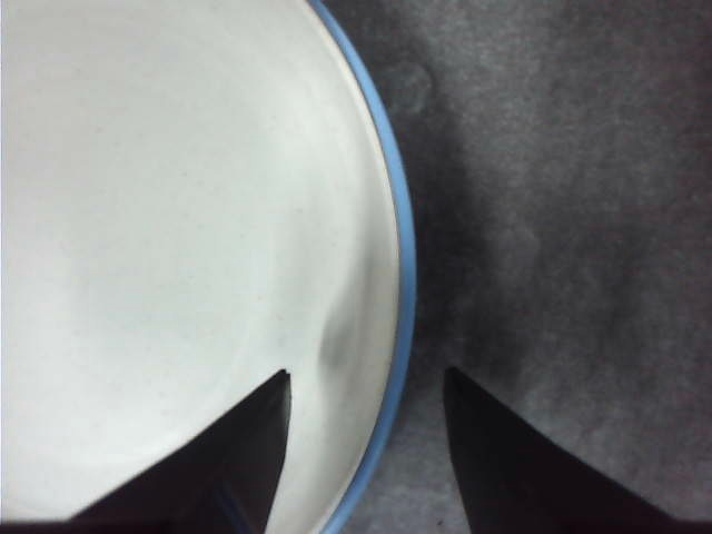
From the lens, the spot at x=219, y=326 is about six inches away.
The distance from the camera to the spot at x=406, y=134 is five inches.
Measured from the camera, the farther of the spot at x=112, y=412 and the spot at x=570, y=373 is the spot at x=112, y=412.
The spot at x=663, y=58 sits five inches from the camera.
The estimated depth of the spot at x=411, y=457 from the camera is five inches.
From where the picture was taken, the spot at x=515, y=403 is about five inches away.
